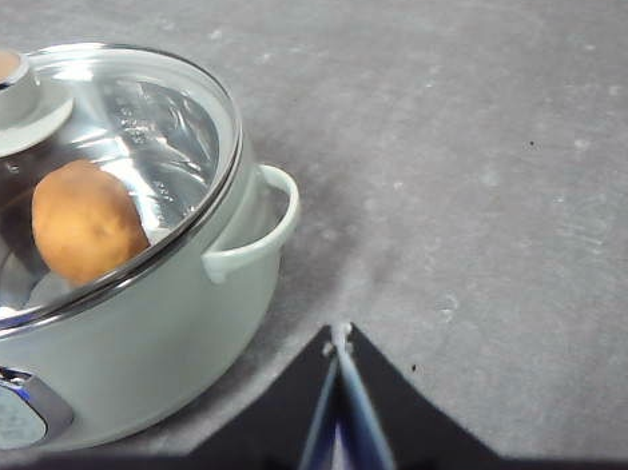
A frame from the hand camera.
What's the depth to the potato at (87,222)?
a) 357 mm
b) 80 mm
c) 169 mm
a
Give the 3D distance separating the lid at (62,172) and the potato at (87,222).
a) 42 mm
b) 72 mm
a
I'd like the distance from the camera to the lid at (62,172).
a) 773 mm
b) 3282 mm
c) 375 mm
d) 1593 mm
c
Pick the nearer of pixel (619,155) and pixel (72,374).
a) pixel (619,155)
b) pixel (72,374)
b
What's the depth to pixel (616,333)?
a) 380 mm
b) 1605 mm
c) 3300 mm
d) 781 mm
a
